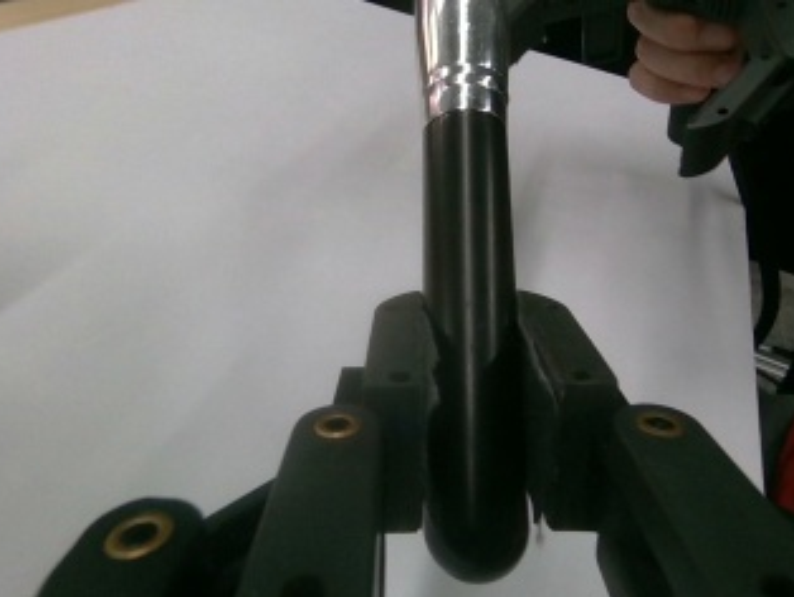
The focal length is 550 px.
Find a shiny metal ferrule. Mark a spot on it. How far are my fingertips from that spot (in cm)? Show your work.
Where the fingertips would meet: pixel (462, 339), depth ~ 11.4 cm
Shiny metal ferrule: pixel (448, 69), depth ~ 8.9 cm
Ahead = object depth - fingertip depth = 8.9 - 11.4 = -2.5 cm
Right of the fingertips ~ -0.4 cm
Down from the fingertips ~ -4.6 cm
Distance = sqrt(ahead**2 + right**2 + down**2) = sqrt((-2.5)**2 + (-0.4)**2 + (-4.6)**2) = 5.3 cm
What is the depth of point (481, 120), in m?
0.087
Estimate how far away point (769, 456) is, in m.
0.303
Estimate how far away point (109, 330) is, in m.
0.203
